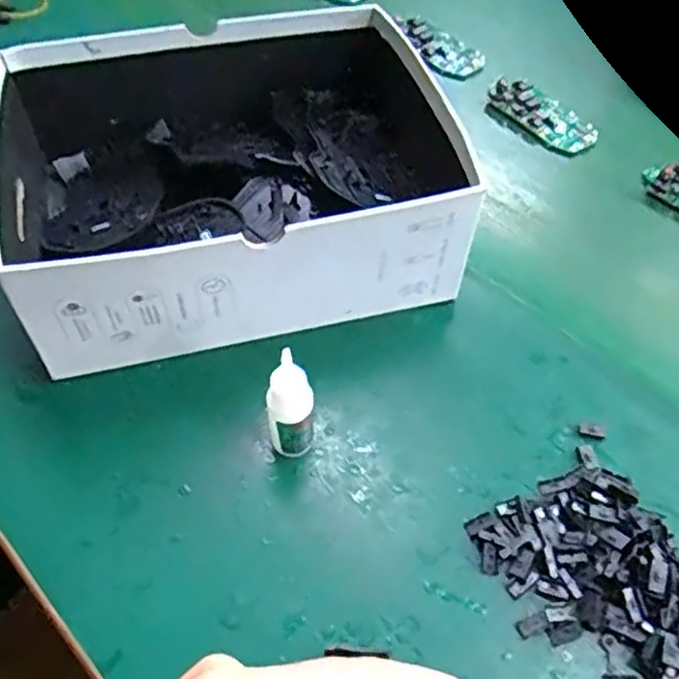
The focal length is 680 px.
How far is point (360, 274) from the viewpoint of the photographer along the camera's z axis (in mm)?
367

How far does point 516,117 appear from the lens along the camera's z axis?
53.7cm

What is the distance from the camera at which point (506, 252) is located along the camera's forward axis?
446mm

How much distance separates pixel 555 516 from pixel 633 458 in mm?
57

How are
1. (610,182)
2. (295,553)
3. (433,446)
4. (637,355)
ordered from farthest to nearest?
1. (610,182)
2. (637,355)
3. (433,446)
4. (295,553)

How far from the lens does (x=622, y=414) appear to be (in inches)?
14.43

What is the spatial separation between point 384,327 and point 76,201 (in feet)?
0.72

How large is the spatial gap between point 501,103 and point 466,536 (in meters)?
0.37

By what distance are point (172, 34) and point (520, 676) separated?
40.4 cm

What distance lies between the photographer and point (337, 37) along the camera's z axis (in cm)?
45.1

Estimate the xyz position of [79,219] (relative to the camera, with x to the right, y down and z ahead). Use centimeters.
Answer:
(-16.1, -7.5, 42.1)

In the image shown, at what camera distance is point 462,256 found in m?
0.38

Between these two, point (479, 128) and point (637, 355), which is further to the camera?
point (479, 128)

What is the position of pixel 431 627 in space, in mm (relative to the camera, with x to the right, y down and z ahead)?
(41, 127, 299)

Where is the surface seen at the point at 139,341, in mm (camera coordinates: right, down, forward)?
(-106, 1, 360)

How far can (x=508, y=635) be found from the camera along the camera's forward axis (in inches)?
11.72

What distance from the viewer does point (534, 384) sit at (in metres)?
0.38

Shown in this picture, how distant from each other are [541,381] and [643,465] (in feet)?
0.22

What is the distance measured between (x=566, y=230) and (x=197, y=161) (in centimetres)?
25.4

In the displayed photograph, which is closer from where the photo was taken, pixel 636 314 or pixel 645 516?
pixel 645 516

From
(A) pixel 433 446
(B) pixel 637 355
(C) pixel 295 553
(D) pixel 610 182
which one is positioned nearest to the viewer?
(C) pixel 295 553

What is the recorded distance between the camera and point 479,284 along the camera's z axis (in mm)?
421

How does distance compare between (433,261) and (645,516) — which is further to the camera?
(433,261)
